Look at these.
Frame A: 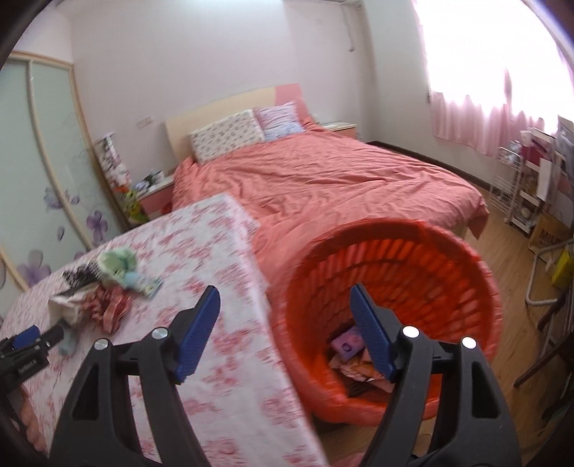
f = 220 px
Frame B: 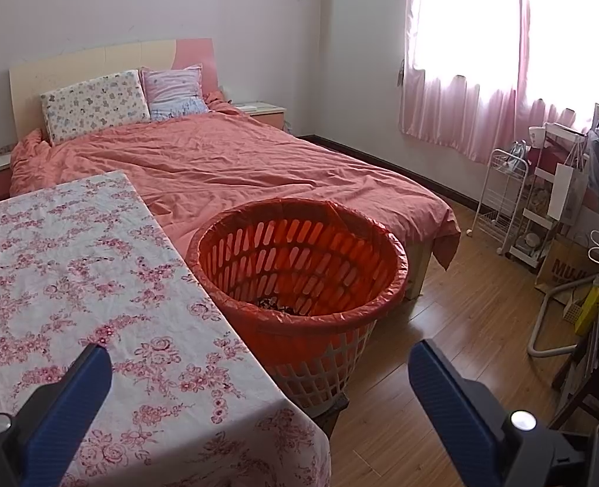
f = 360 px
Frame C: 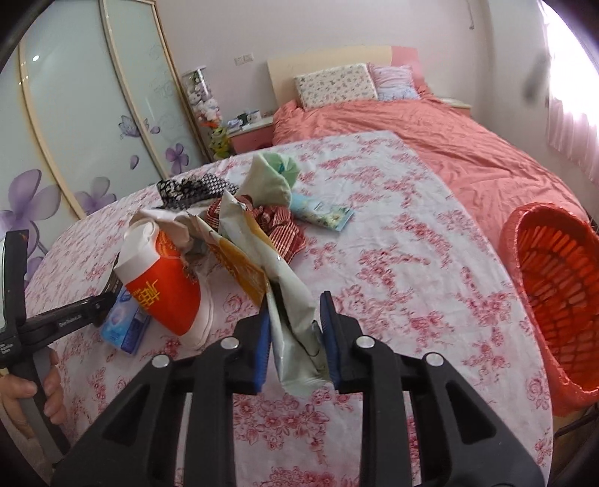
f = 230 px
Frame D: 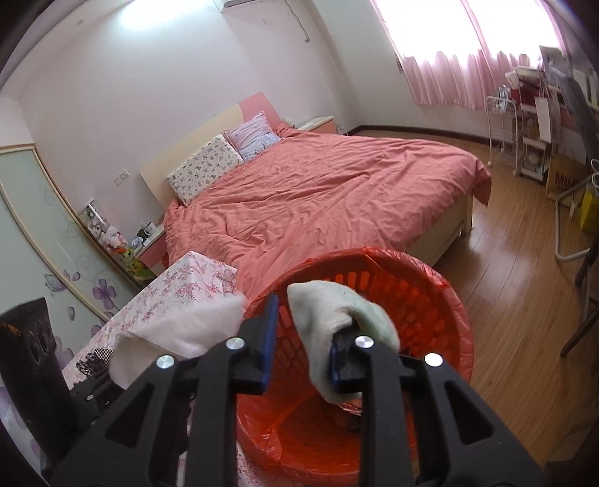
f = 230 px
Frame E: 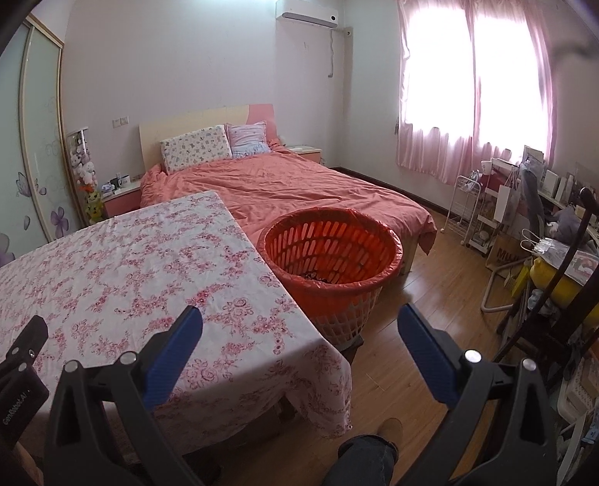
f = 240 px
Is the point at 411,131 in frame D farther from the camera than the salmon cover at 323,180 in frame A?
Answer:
Yes
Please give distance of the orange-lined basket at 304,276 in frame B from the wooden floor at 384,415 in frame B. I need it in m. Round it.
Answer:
0.7 metres
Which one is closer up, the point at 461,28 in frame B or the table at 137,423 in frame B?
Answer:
The table at 137,423 in frame B
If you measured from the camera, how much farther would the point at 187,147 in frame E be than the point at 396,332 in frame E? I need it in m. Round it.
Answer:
0.9 metres
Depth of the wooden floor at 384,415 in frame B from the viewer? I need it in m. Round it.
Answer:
1.0 metres
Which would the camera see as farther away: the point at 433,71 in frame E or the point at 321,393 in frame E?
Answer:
The point at 433,71 in frame E
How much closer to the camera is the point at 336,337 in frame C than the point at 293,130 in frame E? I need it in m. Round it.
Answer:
2.7 metres
